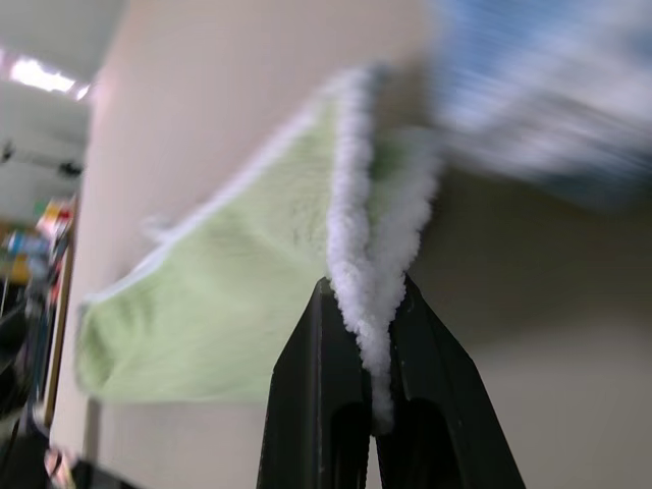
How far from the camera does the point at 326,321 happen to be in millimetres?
68

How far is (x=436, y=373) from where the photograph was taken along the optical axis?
6.2cm

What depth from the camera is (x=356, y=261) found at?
0.073 meters

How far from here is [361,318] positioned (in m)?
0.067

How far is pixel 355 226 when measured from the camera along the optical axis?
78mm

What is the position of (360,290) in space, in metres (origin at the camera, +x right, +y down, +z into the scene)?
(0.007, 0.008, 0.070)

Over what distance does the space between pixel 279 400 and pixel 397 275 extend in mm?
31

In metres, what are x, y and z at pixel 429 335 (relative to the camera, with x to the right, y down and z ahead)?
(0.018, 0.015, 0.067)

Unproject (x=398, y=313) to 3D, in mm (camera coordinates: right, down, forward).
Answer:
(13, 12, 70)

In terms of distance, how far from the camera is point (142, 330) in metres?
0.280

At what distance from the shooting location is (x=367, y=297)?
0.227 ft

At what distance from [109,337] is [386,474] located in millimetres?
313

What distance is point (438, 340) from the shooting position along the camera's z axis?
6.7 cm

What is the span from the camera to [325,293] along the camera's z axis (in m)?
0.073
